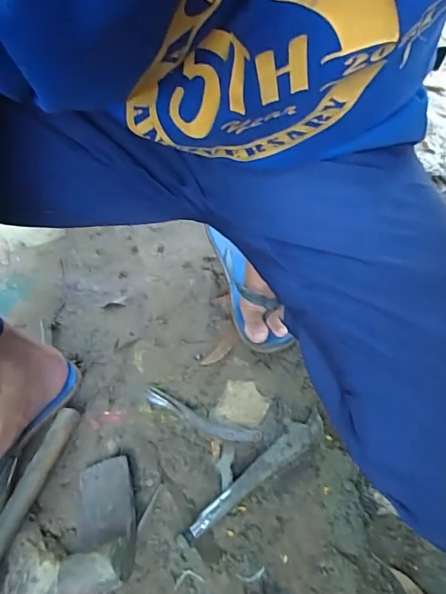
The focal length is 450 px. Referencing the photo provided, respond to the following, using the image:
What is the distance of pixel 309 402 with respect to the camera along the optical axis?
58.7 centimetres

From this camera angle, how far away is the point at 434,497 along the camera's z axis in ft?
0.965

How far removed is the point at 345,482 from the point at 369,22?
0.461 meters

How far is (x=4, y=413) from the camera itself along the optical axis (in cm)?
46.5

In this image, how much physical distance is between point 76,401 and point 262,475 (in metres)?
0.251

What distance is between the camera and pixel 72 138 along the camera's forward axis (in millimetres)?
318

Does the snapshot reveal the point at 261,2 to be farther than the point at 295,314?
No

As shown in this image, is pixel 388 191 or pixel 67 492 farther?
pixel 67 492

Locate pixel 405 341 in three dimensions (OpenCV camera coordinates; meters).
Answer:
(0.133, 0.033, 0.331)

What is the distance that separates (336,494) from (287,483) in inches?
2.27

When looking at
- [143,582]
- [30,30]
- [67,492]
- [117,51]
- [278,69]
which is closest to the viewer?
[30,30]

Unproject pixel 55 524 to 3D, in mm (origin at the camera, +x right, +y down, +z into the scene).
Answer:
(-178, 241, 479)

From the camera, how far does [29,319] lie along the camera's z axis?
2.221 feet

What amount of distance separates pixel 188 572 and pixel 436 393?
31.6cm

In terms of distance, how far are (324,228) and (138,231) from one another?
0.483 m

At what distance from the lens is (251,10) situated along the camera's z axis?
8.03 inches

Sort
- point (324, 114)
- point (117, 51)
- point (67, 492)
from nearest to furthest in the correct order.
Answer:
point (117, 51) → point (324, 114) → point (67, 492)

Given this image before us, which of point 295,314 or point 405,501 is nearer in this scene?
point 405,501

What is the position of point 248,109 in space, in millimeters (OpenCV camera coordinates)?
(14, -106, 255)

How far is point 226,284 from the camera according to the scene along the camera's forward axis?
2.347 ft

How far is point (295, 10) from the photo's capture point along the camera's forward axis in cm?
20.3

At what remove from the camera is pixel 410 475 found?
1.000 feet

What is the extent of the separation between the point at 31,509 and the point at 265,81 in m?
0.476
